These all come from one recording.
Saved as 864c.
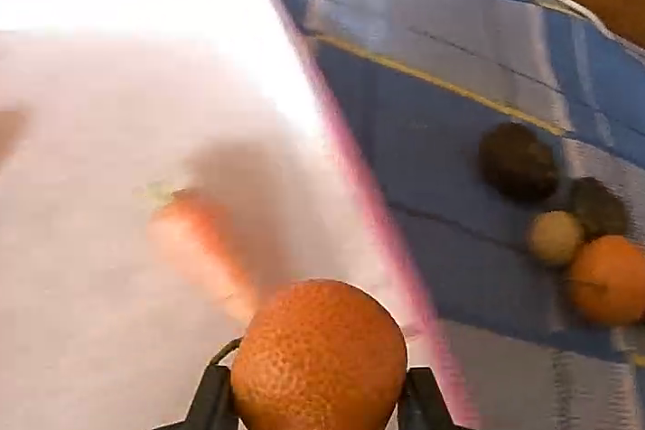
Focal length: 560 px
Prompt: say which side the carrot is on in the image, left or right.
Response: left

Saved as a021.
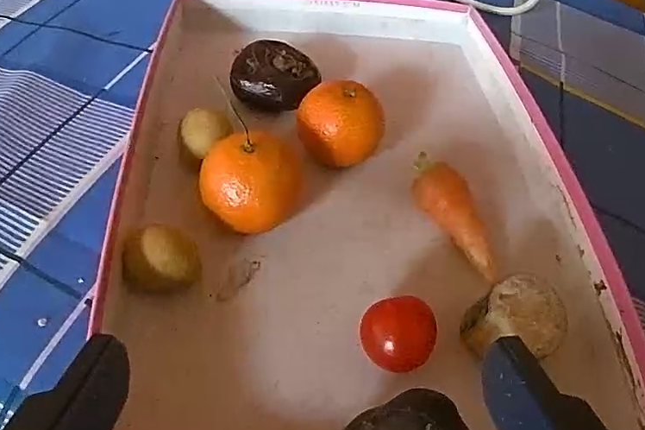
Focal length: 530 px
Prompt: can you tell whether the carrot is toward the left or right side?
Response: right

